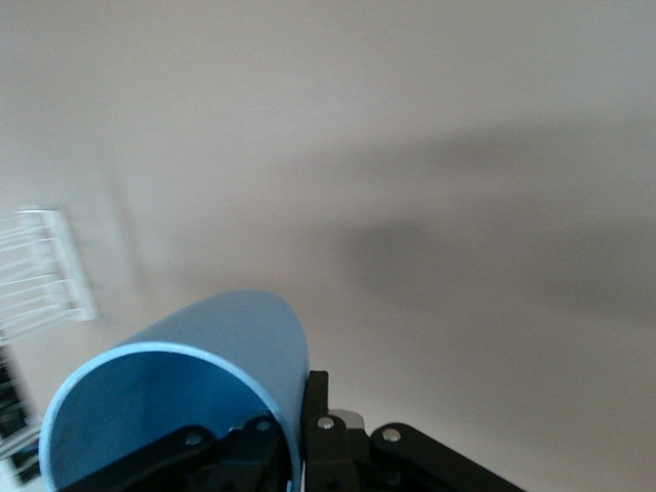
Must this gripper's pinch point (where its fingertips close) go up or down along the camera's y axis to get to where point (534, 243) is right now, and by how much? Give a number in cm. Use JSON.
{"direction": "up", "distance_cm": 6.3}

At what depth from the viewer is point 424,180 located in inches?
12.91

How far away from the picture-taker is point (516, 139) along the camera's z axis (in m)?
0.28

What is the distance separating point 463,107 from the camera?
29.4cm

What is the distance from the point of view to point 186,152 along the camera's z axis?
48.3 cm

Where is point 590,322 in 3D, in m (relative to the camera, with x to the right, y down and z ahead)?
(0.193, 0.055, 0.291)

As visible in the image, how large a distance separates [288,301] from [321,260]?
79 mm

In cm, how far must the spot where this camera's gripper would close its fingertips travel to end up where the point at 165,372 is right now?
5.9

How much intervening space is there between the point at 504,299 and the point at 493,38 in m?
0.20

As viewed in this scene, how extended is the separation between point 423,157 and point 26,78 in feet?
2.28

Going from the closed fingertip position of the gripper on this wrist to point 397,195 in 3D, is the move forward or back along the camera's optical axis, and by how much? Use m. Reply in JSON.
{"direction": "forward", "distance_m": 0.183}

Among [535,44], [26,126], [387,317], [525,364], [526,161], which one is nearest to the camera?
[535,44]

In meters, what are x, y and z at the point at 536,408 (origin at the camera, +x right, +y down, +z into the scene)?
(0.176, 0.137, 0.335)

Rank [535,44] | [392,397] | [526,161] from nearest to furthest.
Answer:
[535,44]
[526,161]
[392,397]

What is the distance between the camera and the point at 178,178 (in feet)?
1.66

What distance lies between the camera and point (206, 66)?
0.42 m

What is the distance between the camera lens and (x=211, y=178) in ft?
1.55

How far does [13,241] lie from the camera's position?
0.86 meters

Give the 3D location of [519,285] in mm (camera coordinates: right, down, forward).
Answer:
(149, 30, 312)

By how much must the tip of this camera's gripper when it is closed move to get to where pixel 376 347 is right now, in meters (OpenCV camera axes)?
(0.059, 0.045, 0.248)

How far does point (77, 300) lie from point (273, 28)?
0.70 metres

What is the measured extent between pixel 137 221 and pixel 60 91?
0.767ft

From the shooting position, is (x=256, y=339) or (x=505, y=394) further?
(x=505, y=394)

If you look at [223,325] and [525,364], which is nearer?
[223,325]

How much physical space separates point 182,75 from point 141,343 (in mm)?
418

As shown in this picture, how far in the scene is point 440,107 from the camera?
0.30 m
